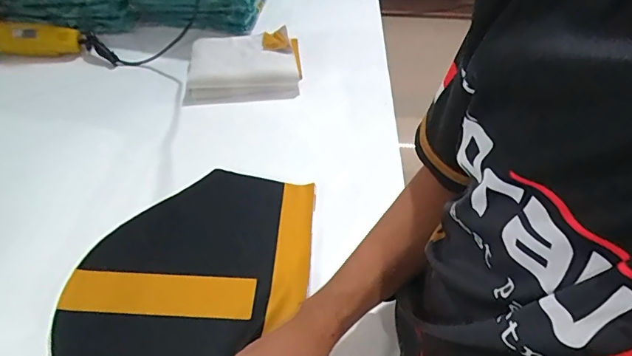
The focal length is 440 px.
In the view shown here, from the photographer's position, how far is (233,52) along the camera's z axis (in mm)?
866

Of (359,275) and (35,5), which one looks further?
(35,5)

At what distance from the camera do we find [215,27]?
0.945 meters

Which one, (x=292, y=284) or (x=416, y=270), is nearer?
(x=416, y=270)

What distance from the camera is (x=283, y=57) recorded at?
0.852 meters

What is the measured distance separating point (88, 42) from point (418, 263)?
34.52 inches

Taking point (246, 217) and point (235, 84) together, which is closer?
point (246, 217)

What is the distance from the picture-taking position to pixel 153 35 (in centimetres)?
100.0

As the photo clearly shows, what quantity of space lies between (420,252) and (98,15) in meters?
0.912

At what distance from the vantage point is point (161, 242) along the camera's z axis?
0.651 m

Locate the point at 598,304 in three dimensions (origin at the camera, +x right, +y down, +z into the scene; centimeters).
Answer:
(10.8, 4.8, 16.7)

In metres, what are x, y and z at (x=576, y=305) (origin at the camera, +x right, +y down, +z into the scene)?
(0.104, 0.051, 0.174)

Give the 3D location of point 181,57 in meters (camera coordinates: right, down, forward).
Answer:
(-0.290, -0.260, 0.944)

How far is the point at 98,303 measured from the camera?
534 millimetres

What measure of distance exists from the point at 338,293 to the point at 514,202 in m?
0.260

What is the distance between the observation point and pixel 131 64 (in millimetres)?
928

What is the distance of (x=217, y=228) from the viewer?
0.695 m

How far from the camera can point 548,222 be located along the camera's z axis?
0.197m

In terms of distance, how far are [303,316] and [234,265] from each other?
0.941 feet

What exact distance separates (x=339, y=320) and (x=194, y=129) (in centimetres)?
56.4

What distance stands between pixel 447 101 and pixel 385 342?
28.0 centimetres

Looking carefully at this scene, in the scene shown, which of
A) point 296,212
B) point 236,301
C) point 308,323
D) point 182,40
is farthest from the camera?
point 182,40

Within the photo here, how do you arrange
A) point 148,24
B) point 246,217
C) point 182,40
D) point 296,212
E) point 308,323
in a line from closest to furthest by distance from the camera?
point 308,323 → point 296,212 → point 246,217 → point 182,40 → point 148,24
